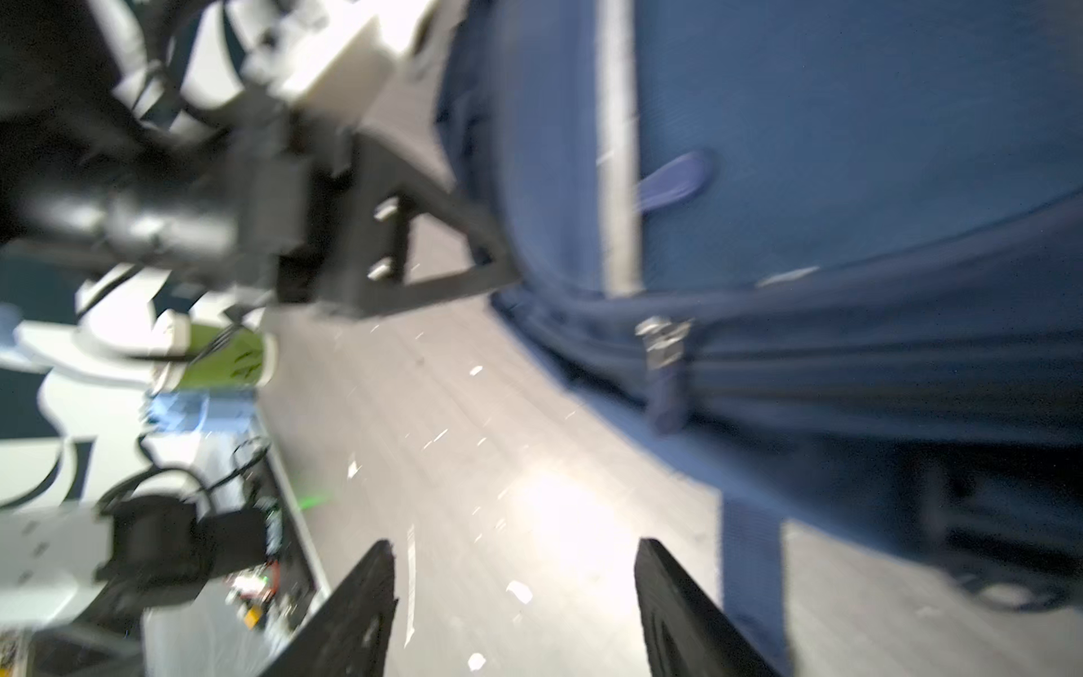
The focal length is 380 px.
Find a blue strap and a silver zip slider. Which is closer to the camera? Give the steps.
Blue strap: at (753, 600), depth: about 16.3 cm
Silver zip slider: at (663, 334), depth: about 11.8 cm
Comparison: 11.8 < 16.3
Closer: silver zip slider
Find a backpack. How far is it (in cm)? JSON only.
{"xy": [806, 306], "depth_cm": 9.8}
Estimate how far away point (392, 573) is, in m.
0.082
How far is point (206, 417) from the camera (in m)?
0.515
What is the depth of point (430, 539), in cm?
29.4
